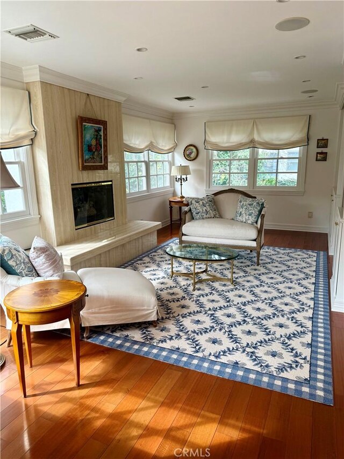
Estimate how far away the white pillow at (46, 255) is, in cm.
261.3
